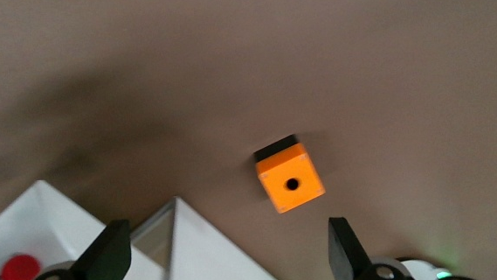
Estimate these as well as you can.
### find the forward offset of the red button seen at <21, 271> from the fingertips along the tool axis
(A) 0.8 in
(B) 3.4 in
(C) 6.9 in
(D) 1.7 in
(C) 6.9 in

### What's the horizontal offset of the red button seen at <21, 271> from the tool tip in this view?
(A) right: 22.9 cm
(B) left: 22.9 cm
(B) left: 22.9 cm

